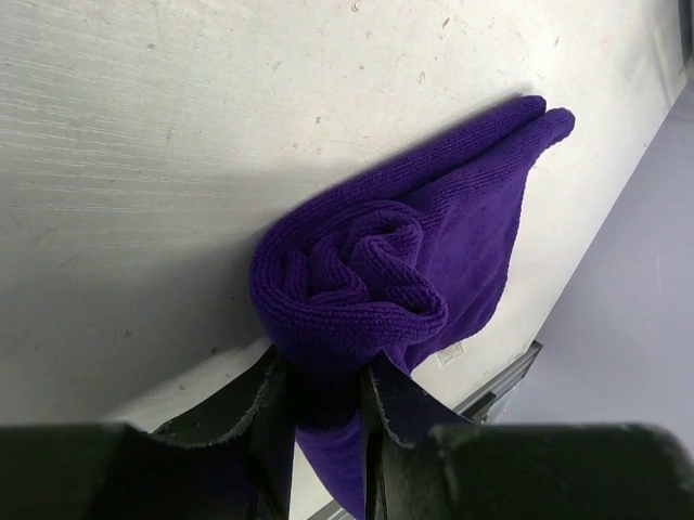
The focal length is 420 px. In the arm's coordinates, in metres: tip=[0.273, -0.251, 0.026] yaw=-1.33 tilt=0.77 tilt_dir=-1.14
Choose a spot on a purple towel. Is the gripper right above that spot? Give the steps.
Purple towel: pixel (392, 262)
Spot straight below the gripper: (295, 303)
Error right in the picture ≈ 0.013 m
Error up in the picture ≈ 0.033 m
Picture right, in the arm's axes = (cos(yaw), sin(yaw)) = (cos(-1.33), sin(-1.33)) = (0.238, -0.971)
Picture up, in the arm's axes = (-sin(yaw), cos(yaw)) = (0.971, 0.238)
Move = error right * picture right + error up * picture up = 0.013 * (0.238, -0.971) + 0.033 * (0.971, 0.238) = (0.035, -0.005) m
Target = tip + move = (0.273, -0.251) + (0.035, -0.005) = (0.308, -0.256) m
Length of the move = sqrt(0.035^2 + (-0.005)^2) = 0.035 m
Lined up (within 0.02 m)? 0.035 >= 0.02, so no
